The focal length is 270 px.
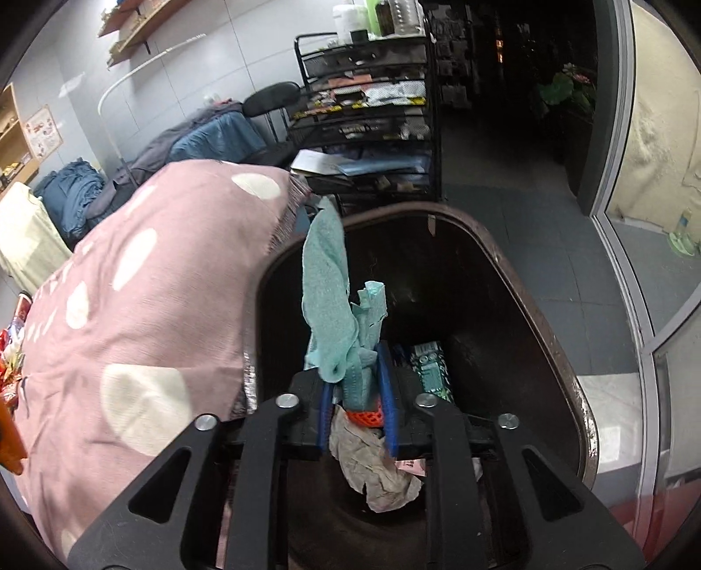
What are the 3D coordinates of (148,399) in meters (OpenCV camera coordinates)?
(-0.114, 0.064, 0.105)

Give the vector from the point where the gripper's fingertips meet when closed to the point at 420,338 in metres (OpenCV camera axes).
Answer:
(0.099, 0.048, 0.272)

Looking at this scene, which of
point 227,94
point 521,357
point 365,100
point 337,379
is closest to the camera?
point 337,379

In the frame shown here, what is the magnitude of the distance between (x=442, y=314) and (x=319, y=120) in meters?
0.507

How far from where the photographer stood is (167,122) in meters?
1.252

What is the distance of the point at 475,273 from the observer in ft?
0.739

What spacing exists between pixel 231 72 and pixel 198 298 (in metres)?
1.447

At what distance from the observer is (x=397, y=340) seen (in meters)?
0.408

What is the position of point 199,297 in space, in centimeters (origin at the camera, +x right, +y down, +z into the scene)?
(-12.2, 1.1, 18.5)

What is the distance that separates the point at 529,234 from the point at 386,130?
36.17 inches

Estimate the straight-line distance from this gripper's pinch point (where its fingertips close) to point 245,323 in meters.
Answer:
0.111

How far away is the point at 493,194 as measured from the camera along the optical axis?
1.300m

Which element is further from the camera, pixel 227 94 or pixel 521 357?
pixel 227 94

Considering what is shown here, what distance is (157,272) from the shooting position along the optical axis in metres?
0.178

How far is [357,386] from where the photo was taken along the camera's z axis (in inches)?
3.87

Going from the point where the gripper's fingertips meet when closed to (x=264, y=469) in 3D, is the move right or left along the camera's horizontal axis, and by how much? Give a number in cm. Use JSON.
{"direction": "left", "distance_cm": 2.3}

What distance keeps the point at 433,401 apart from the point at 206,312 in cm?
17.7

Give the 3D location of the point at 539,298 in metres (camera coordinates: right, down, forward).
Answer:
(0.694, 0.057, 0.848)

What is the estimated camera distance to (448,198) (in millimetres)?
1330

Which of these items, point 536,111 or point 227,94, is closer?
point 227,94

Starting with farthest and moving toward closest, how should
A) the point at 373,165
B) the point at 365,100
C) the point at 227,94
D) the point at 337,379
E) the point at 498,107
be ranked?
the point at 498,107
the point at 227,94
the point at 373,165
the point at 365,100
the point at 337,379

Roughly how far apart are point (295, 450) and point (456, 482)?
0.044 metres

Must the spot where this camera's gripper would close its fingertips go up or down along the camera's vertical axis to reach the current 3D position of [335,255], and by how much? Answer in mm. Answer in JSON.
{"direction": "up", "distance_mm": 46}

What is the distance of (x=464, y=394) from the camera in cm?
32.3

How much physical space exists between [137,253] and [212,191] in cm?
11.2

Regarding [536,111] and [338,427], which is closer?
[338,427]

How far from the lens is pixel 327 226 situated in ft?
0.315
